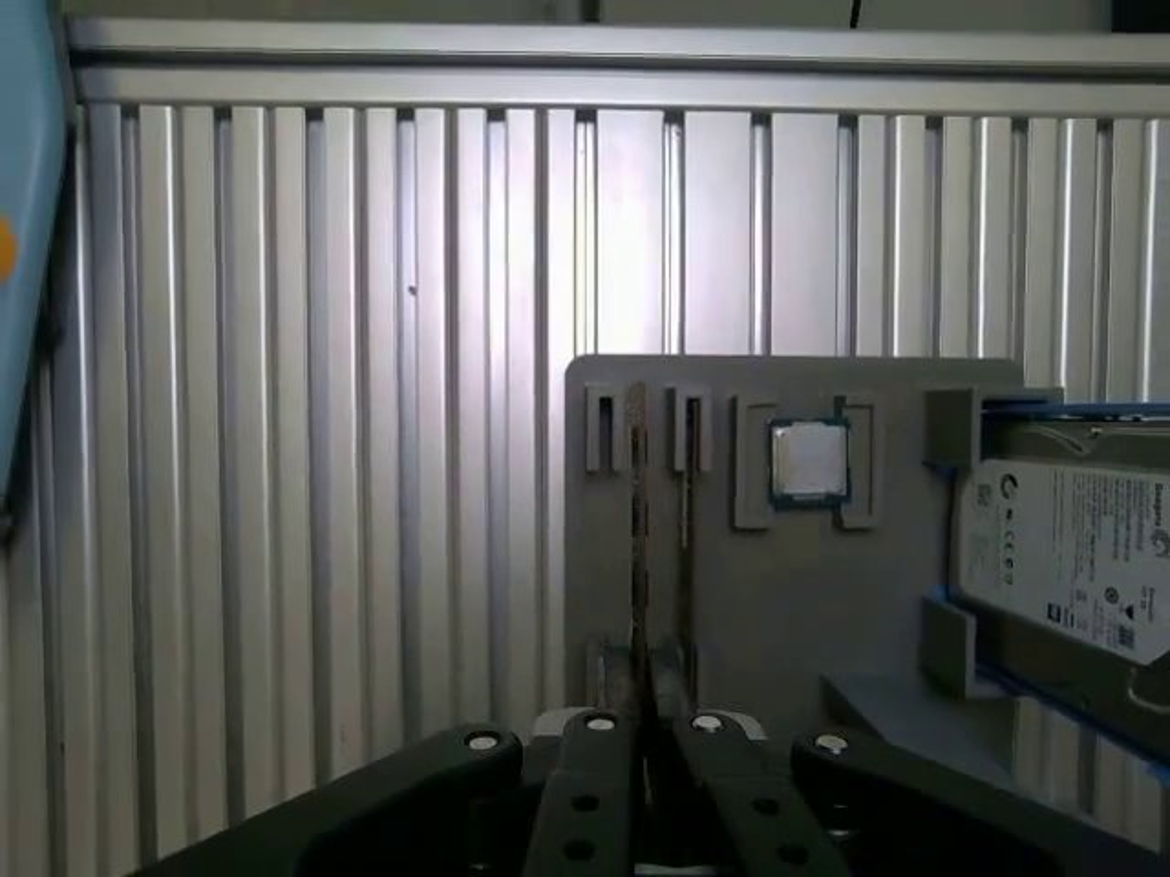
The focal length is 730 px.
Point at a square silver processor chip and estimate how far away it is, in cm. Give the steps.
Pixel: (810, 448)
Opposite edges: (808, 421), (811, 504)
Span in pixels = sqrt((811 - 808)**2 + (504 - 421)**2) = 83 px
Actual span ~ 3.5 cm
Depth = focal length * actual span / span in pixels = 730 * 3.5 / 83 = 30.8 cm
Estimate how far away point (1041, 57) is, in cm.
32.0
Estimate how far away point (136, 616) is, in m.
0.321
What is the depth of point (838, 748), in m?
0.103
